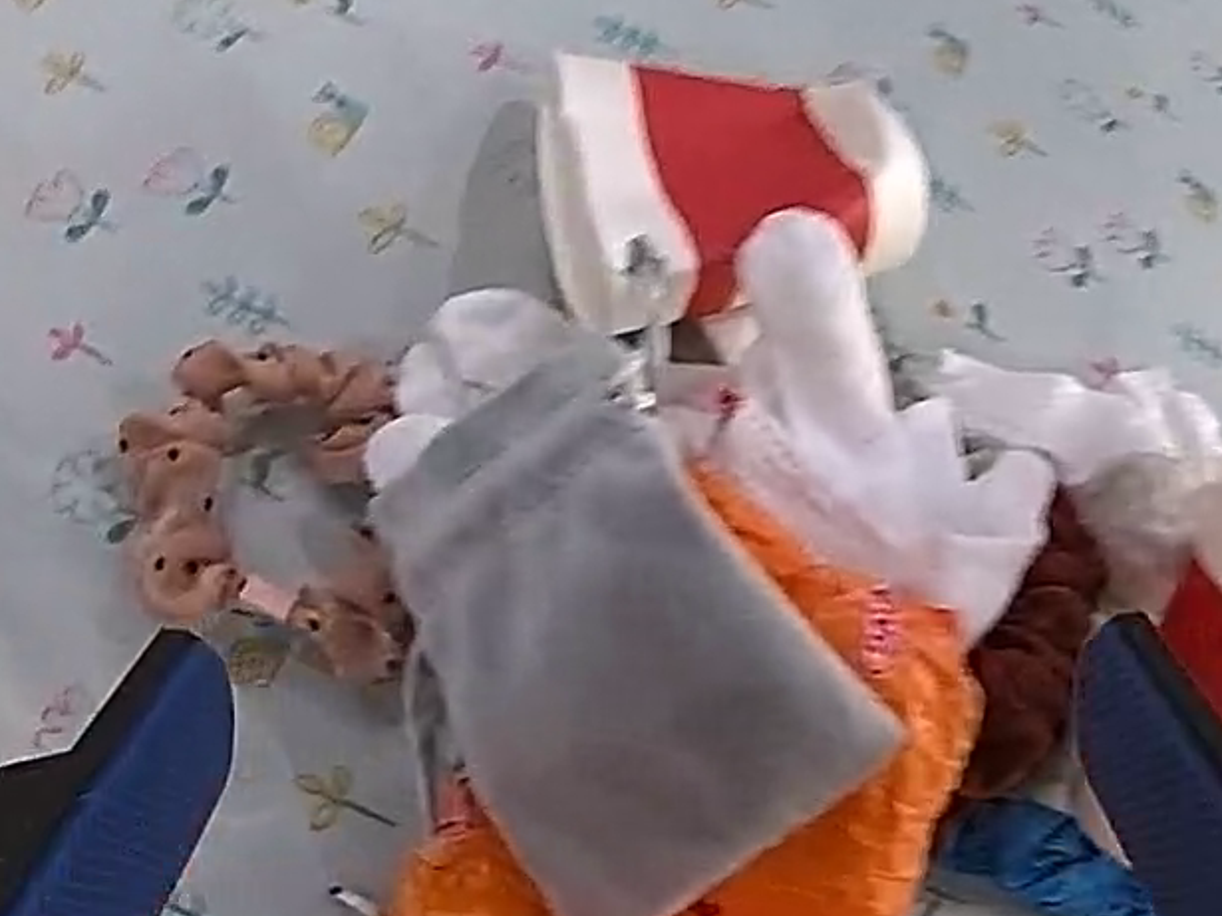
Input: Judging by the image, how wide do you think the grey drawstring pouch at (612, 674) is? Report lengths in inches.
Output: 3.6 inches.
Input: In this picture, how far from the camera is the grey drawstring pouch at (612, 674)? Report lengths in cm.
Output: 19.6 centimetres.
